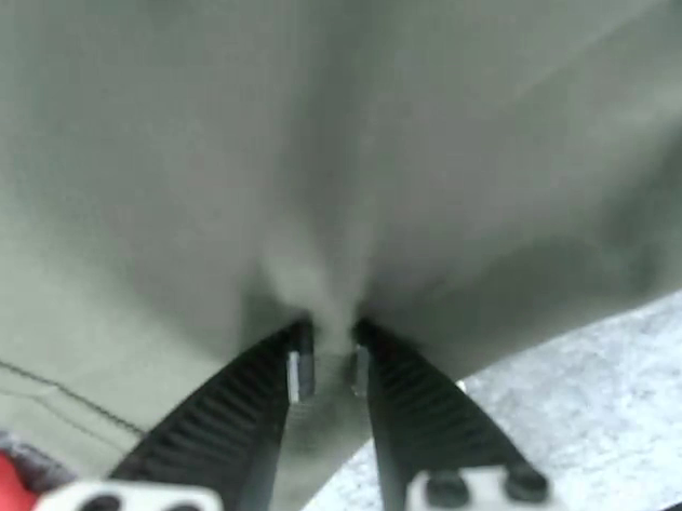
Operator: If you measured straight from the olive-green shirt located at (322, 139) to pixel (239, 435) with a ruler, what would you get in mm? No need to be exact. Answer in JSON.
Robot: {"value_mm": 57}
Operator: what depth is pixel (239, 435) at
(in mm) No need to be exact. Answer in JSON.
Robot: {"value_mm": 89}
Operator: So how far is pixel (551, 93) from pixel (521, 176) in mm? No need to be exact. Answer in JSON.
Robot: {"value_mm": 17}
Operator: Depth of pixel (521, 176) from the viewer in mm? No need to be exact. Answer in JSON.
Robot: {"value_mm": 99}
